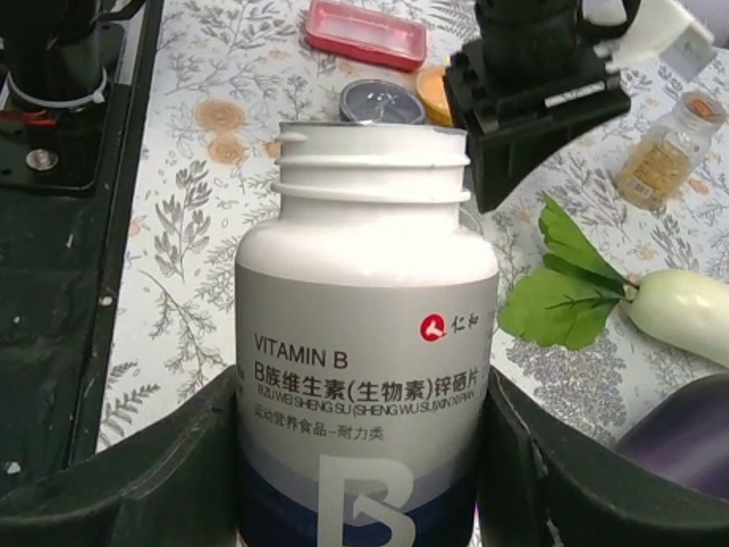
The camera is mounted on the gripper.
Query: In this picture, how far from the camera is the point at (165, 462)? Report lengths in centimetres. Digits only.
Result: 8.7
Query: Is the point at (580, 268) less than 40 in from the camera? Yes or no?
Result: Yes
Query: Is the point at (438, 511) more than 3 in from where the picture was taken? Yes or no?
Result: Yes
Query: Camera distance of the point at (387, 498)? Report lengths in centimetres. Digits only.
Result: 10.5
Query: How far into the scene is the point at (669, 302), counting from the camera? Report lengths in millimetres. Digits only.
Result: 424
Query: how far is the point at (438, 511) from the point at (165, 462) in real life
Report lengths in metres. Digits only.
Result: 0.050
